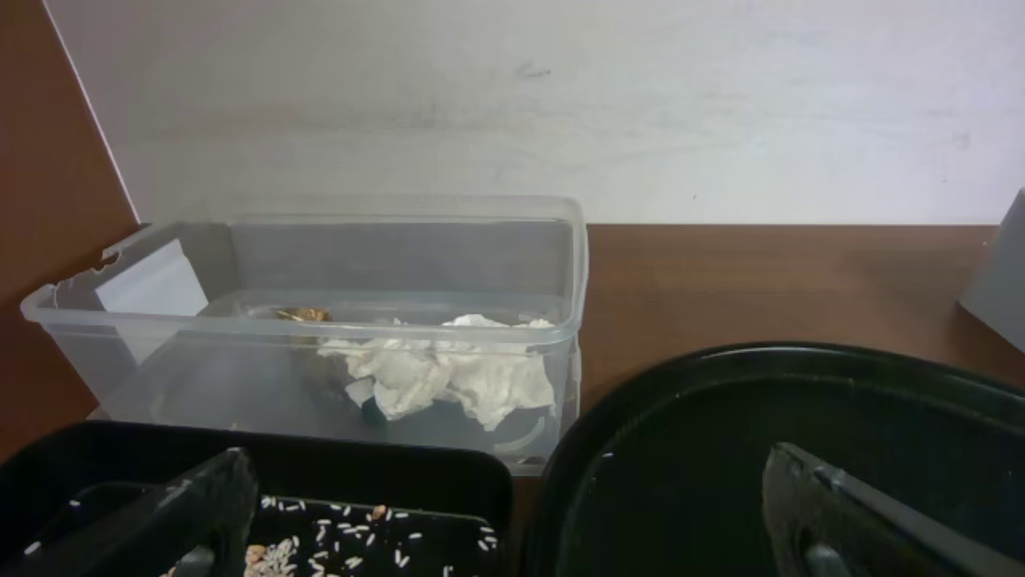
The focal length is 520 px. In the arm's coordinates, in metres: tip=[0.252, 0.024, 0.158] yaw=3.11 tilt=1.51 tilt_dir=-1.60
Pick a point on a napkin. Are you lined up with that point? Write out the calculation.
Napkin: pixel (449, 372)
Spot straight below the gripper: below the picture
Gap right in the picture ≈ -0.046 m
Gap up in the picture ≈ 0.205 m
Picture right, in the arm's axes = (cos(yaw), sin(yaw)) = (cos(3.11), sin(3.11)) = (-1.000, 0.032)
Picture up, in the arm's axes = (-sin(yaw), cos(yaw)) = (-0.032, -1.000)
Move = gap right * picture right + gap up * picture up = -0.046 * (-1.000, 0.032) + 0.205 * (-0.032, -1.000) = (0.039, -0.206) m
Target = tip + move = (0.252, 0.024) + (0.039, -0.206) = (0.291, -0.182) m
Distance to move = sqrt(0.039^2 + (-0.206)^2) = 0.210 m
Lined up (within 0.02 m)? 0.210 >= 0.02, so no
